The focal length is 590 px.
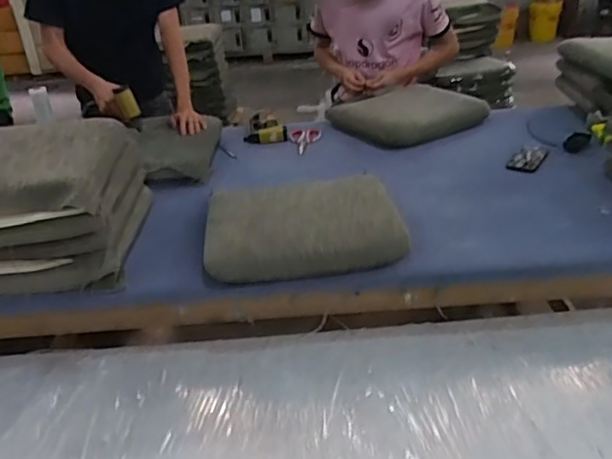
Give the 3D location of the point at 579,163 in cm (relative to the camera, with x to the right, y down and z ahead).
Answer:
(77.0, -18.6, 166.1)

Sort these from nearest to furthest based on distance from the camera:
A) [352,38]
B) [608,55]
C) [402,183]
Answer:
[402,183]
[608,55]
[352,38]

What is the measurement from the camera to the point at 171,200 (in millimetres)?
1582

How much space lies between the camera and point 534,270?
1.145m

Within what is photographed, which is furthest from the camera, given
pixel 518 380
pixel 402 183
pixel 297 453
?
pixel 402 183

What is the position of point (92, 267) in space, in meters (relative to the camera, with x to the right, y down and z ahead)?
(-0.444, 0.079, 1.231)

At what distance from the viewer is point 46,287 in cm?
128.2

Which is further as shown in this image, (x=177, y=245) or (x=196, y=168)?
(x=196, y=168)

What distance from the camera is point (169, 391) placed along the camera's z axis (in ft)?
3.835

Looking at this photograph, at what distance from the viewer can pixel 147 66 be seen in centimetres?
202.5

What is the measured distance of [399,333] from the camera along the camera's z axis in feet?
4.194

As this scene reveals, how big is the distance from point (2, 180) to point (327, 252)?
66.1cm

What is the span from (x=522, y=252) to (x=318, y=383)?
511mm

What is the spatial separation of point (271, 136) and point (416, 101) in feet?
1.689

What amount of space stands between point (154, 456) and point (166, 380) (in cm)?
18.2

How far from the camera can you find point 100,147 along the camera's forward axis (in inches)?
51.30

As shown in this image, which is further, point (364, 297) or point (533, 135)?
point (533, 135)

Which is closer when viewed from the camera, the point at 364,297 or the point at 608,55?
the point at 364,297

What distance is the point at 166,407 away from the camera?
1134 mm

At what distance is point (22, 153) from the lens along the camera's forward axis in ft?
4.206

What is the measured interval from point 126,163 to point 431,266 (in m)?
0.748

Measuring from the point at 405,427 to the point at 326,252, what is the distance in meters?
0.375

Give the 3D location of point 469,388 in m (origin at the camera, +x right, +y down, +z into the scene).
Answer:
(0.309, 0.302, 1.122)
